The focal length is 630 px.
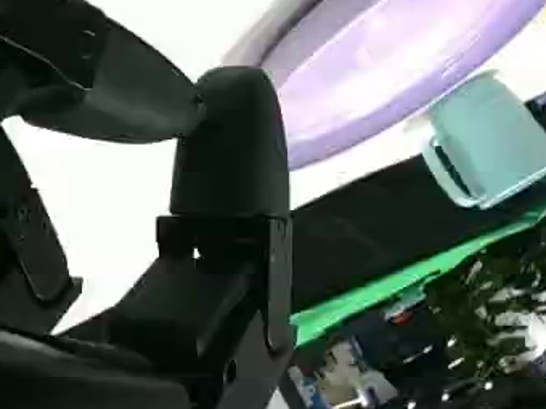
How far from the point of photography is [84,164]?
29.4cm

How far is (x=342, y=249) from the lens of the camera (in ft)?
3.207

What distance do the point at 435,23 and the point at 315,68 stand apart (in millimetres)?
80

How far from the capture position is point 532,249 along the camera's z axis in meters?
4.119

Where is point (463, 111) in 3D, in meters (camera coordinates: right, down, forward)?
(0.154, -0.076, 0.541)

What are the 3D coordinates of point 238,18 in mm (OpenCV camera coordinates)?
(-14, -73, 250)

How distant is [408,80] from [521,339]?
4.147 m

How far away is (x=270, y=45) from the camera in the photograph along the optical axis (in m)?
0.284

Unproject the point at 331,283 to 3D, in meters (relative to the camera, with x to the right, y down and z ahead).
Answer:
(0.085, 0.118, 0.949)

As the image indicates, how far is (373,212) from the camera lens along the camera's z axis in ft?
3.328

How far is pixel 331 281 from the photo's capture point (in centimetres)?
95.1

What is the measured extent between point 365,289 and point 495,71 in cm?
48.0

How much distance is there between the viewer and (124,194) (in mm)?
356

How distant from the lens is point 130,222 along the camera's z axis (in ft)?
1.331

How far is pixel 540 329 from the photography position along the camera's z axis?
432.5 centimetres
